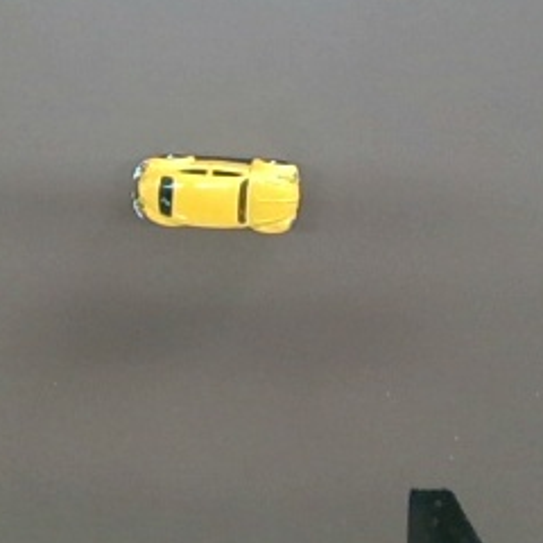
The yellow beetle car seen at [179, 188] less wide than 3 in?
Yes

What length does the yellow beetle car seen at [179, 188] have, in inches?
4.2 in

